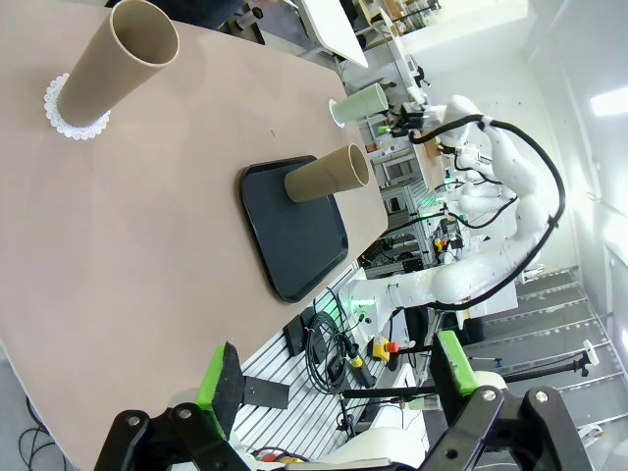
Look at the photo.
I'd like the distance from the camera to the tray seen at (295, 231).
About 72.5 cm
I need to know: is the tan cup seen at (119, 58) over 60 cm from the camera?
No
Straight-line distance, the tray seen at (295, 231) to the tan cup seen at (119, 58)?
About 50.8 cm
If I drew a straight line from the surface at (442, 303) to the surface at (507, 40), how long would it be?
About 418.8 cm
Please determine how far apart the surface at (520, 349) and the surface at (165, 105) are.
About 456.0 cm
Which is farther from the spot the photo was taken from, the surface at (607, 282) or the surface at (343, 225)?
The surface at (607, 282)
